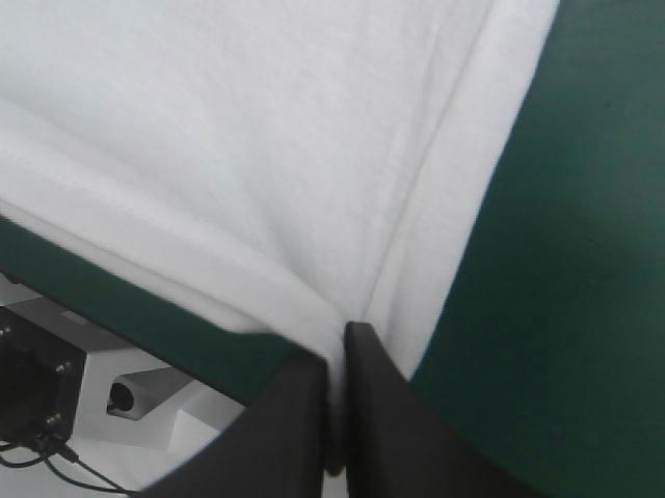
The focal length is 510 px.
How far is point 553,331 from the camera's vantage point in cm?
15.6

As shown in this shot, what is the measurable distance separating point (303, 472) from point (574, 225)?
11.3 cm

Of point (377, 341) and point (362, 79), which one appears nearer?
point (377, 341)

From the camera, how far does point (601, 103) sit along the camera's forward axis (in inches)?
5.48

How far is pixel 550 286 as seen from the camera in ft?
0.504

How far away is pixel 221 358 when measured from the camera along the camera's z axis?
199 millimetres

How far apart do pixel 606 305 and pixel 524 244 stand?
0.029m

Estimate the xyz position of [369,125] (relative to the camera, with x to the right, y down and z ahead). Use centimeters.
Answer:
(1.2, -3.1, 15.9)

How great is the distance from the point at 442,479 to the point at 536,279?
104 millimetres

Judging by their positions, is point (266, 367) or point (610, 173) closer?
point (610, 173)

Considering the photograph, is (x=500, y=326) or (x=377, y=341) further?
(x=500, y=326)

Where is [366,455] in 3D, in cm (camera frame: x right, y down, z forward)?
(0.5, 3.3, 7.3)

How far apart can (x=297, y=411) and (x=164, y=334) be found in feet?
0.457

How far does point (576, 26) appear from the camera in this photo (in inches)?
5.42

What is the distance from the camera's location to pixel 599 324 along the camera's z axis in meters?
0.152

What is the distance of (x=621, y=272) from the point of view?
14.6 centimetres

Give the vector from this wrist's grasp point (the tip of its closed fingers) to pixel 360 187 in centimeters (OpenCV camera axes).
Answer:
(0.8, -4.4, 3.8)

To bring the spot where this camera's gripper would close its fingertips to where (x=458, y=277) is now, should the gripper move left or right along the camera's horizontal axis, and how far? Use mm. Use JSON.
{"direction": "right", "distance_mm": 39}

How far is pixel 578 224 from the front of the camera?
0.478 ft

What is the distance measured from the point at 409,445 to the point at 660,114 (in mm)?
114

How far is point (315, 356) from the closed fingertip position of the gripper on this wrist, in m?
0.024

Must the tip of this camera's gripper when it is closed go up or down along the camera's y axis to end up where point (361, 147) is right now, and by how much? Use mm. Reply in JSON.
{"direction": "up", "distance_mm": 56}

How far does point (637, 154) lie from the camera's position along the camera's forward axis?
138 millimetres

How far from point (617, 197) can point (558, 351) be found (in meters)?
0.049

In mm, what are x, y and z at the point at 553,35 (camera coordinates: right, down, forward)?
(60, -51, 140)
